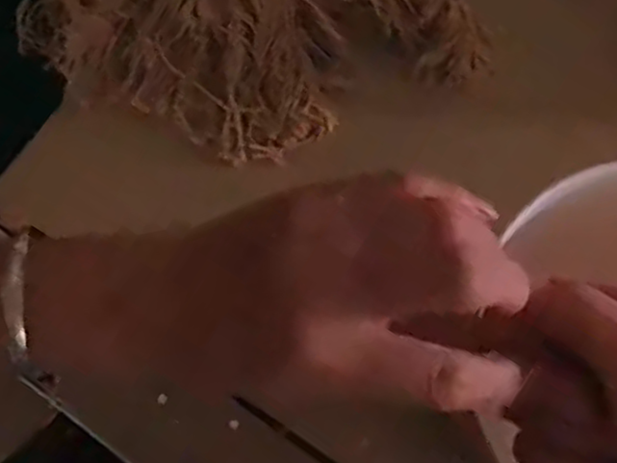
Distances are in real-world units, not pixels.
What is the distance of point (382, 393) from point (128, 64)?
296 millimetres

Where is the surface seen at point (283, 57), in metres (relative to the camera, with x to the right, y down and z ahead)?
(-0.016, -0.107, 0.443)

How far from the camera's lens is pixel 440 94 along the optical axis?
467 millimetres

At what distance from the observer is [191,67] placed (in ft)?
1.447

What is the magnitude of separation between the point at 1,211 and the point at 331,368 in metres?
0.282

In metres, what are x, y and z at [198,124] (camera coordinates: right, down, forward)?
(-0.068, -0.066, 0.445)

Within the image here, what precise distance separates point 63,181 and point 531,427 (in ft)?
0.967

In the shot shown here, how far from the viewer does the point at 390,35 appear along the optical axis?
44.8cm

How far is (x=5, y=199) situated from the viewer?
0.429 meters

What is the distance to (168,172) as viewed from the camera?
0.443 meters

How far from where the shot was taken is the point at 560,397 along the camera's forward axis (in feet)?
0.885

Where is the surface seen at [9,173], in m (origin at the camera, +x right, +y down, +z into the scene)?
(-0.181, -0.035, 0.434)

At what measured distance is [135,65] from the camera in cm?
44.2

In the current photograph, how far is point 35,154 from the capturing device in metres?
0.438

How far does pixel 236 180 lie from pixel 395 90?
0.116m

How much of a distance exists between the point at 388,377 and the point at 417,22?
28.3 centimetres

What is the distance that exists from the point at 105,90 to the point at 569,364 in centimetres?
31.0

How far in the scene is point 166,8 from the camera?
0.438 meters
